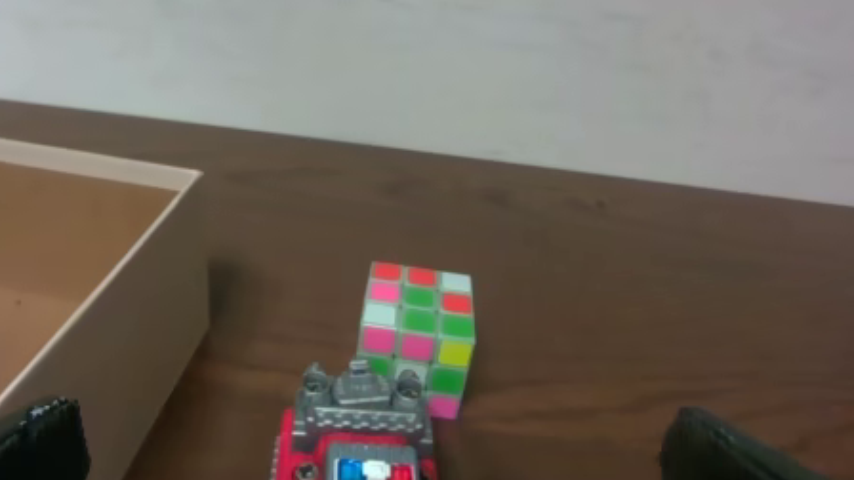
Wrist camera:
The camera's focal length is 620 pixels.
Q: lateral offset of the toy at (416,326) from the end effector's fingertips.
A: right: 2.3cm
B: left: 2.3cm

A

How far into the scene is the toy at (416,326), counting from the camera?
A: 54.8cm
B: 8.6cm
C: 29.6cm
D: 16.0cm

C

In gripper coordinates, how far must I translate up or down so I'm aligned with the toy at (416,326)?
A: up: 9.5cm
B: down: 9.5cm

B

